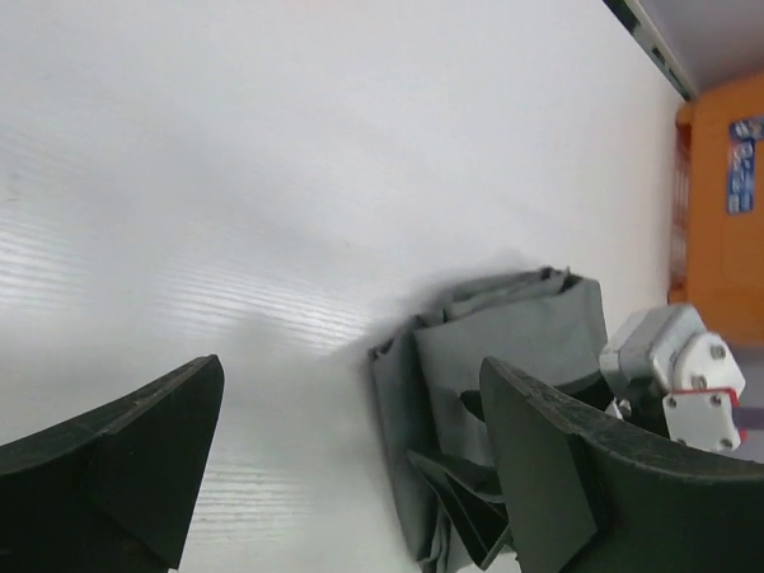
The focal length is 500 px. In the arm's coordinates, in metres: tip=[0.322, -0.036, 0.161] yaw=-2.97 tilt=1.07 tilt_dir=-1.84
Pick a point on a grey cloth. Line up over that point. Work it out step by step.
Grey cloth: pixel (537, 320)
Where the gripper would land: (188, 349)
Offset right in the picture ~ 0.280 m
Offset up in the picture ~ 0.015 m
Picture right, in the arm's axes = (cos(yaw), sin(yaw)) = (cos(-2.97), sin(-2.97)) = (-0.985, -0.171)
Picture up, in the arm's axes = (-sin(yaw), cos(yaw)) = (0.171, -0.985)
Move = offset right * picture right + offset up * picture up = 0.280 * (-0.985, -0.171) + 0.015 * (0.171, -0.985) = (-0.273, -0.063) m
Target = tip + move = (0.322, -0.036) + (-0.273, -0.063) = (0.049, -0.099) m
Length of the move = sqrt((-0.273)**2 + (-0.063)**2) = 0.280 m
Lined up already (within 0.02 m)? 0.280 >= 0.02, so no
